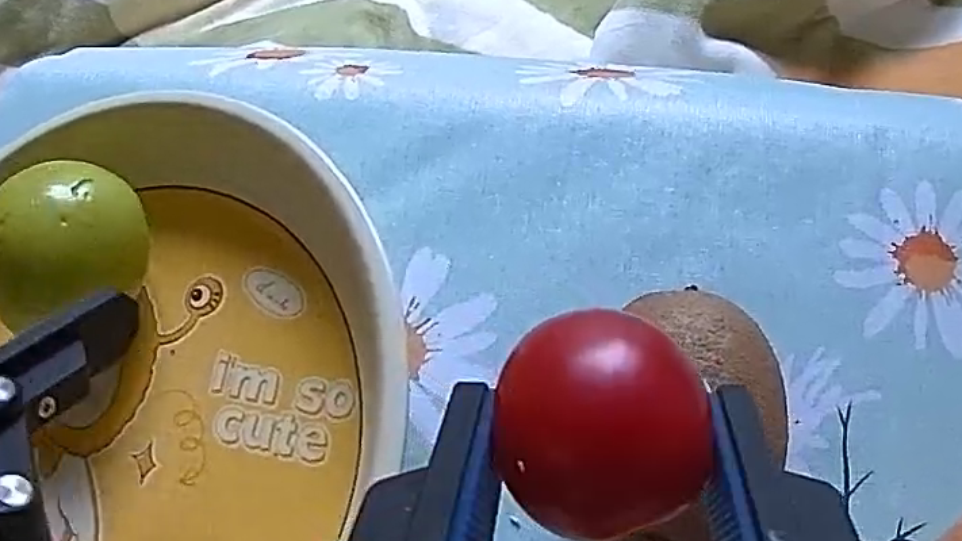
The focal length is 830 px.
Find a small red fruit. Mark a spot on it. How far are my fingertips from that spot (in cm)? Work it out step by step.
Where the fingertips would meet: at (601, 432), depth ~ 12.9 cm
Small red fruit: at (604, 411), depth ~ 10.6 cm
Ahead = object depth - fingertip depth = 10.6 - 12.9 = -2.3 cm
Right of the fingertips ~ 0.0 cm
Down from the fingertips ~ -1.0 cm
Total distance = sqrt(ahead**2 + right**2 + down**2) = sqrt((-2.3)**2 + 0.0**2 + (-1.0)**2) = 2.5 cm
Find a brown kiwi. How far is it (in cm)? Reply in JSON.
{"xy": [709, 326], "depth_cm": 18.6}
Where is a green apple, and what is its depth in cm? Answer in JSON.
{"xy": [62, 227], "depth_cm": 18.8}
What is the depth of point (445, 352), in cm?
22.2
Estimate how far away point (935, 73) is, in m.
0.461
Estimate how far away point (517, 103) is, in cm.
26.4
